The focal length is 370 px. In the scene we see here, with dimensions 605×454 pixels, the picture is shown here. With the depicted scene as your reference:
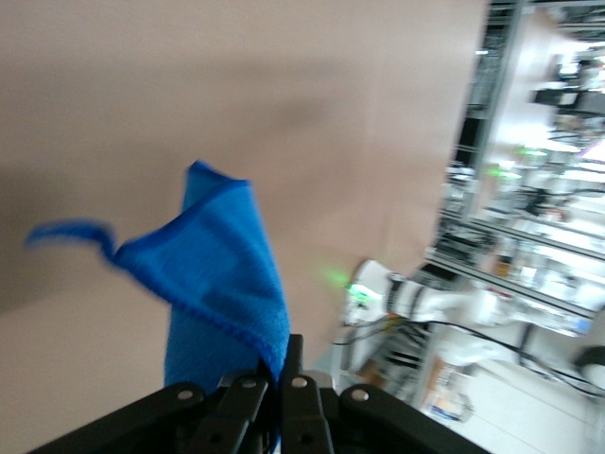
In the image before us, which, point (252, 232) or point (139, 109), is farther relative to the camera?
point (139, 109)

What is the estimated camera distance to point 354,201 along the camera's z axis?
99.6 centimetres

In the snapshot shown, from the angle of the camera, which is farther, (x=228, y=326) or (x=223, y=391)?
(x=228, y=326)

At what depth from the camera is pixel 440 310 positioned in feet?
3.350

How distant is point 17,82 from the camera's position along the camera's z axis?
36.6cm

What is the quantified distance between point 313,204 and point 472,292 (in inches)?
19.84

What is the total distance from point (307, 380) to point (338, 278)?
95.1 centimetres

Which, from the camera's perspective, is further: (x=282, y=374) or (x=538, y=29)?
(x=538, y=29)

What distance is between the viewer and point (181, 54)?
489mm

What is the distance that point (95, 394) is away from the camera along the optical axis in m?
0.542

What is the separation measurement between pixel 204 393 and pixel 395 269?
1.357m

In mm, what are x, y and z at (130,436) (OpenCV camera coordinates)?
(-46, 54, 95)

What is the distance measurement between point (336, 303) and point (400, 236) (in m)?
0.417

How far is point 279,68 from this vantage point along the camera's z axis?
636 mm

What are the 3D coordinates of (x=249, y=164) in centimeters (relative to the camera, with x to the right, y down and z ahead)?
(-10.0, -11.8, 64.7)

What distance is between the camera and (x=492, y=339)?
0.940 metres

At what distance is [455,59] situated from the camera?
1260 millimetres

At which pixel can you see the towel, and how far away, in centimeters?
(219, 284), 19.0 centimeters
